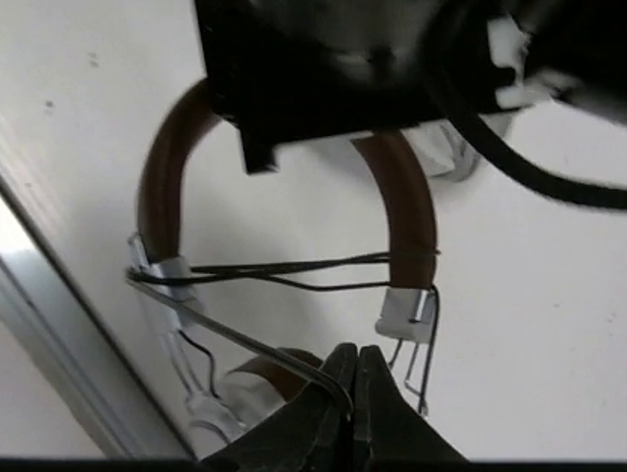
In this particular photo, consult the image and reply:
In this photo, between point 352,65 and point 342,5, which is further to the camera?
point 352,65

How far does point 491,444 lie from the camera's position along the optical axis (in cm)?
48.4

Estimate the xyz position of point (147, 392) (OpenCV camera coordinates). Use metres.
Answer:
(-0.101, 0.096, 0.370)

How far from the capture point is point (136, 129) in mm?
396

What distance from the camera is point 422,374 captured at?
1.517ft

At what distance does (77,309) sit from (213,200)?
0.359 ft

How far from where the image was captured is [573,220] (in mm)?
580

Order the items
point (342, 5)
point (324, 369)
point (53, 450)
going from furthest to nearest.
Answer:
point (53, 450) → point (324, 369) → point (342, 5)

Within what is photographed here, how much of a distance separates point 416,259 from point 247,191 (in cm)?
17.0

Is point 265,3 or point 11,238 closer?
point 265,3

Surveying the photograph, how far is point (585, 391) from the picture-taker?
54.8 centimetres

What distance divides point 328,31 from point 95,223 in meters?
0.30

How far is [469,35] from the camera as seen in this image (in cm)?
17.1

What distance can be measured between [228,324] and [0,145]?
0.17m

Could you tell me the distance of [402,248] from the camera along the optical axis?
290 millimetres

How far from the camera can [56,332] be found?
1.161 ft

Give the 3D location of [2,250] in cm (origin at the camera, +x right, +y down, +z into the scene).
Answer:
(-17.2, 0.9, 34.9)

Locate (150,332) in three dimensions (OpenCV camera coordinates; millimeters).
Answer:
(-100, 60, 376)

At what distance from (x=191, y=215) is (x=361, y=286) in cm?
13.6

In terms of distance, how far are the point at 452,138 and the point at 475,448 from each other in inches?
10.04

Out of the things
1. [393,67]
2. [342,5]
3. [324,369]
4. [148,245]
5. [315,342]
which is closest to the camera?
[342,5]

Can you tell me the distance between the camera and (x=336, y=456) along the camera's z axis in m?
0.08

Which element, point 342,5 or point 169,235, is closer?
point 342,5
